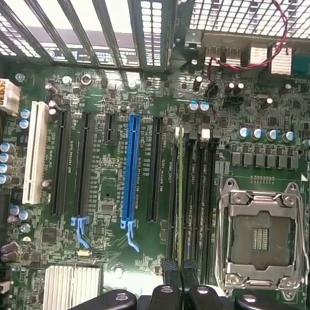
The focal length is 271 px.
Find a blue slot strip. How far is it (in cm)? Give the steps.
Pixel: (130, 171)
Endpoints: (129, 245), (131, 114)
Apparent size = sqrt((131 - 129)**2 + (245 - 114)**2) = 131 px
Actual size ~ 11.0 cm
Depth = focal length * actual size / apparent size = 271 * 11.0 / 131 = 22.8 cm
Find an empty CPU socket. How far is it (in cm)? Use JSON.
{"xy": [263, 237], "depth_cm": 23.4}
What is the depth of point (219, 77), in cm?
24.4
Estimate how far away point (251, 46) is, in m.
0.219
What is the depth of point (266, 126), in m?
0.243
